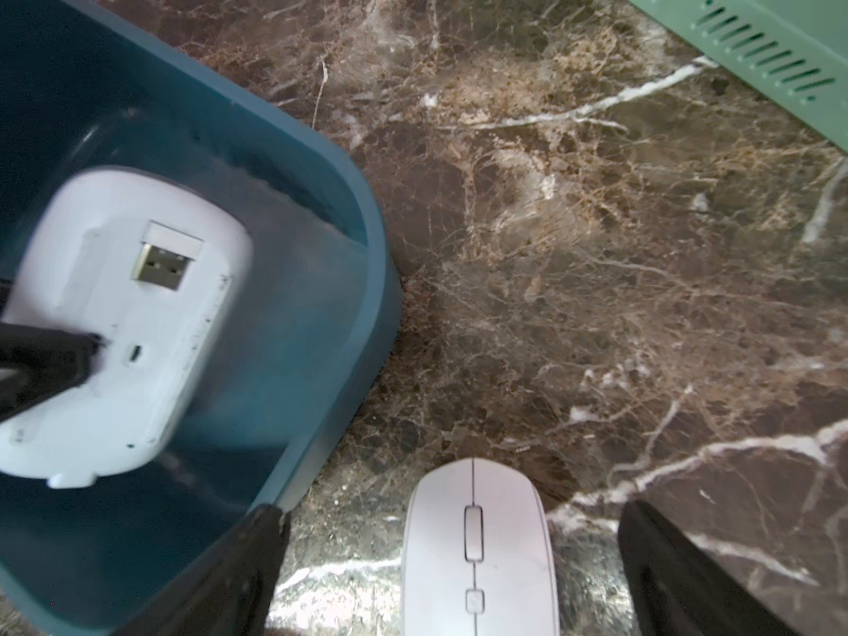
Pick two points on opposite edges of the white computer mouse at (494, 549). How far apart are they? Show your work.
Real size ≈ 5.5 cm
Edge pixels: (403, 549), (550, 549)
Apparent size = 550 - 403 = 147 px
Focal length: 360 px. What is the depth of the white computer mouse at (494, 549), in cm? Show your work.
Depth = focal length × real size / apparent size = 360 × 5.5 / 147 = 13.5 cm
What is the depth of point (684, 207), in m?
0.16
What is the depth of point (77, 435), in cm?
12.4
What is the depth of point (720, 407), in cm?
15.1
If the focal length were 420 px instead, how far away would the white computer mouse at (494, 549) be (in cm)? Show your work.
Depth = focal length × real size / apparent size = 420 × 5.5 / 147 = 15.7 cm
